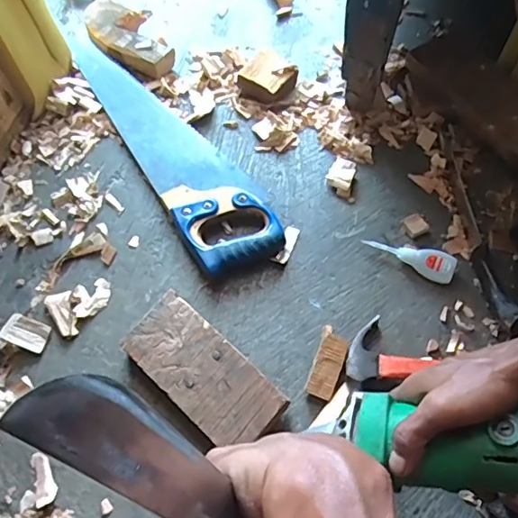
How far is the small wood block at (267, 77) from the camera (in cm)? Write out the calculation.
Endpoints: (244, 66), (289, 95)
Real size ≈ 7.5 cm
Size in the image = sqrt((289 - 244)^2 + (95 - 66)^2) = 54 px
Focal length ≈ 530 px
Distance = focal length * real size / size in the image = 530 * 7.5 / 54 = 73.6 cm
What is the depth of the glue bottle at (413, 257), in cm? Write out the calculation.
Endpoints: (361, 240), (453, 277)
Real size ≈ 11.5 cm
Size in the image = sqrt((453 - 361)^2 + (277 - 240)^2) = 99 px
Distance = focal length * real size / size in the image = 530 * 11.5 / 99 = 61.6 cm
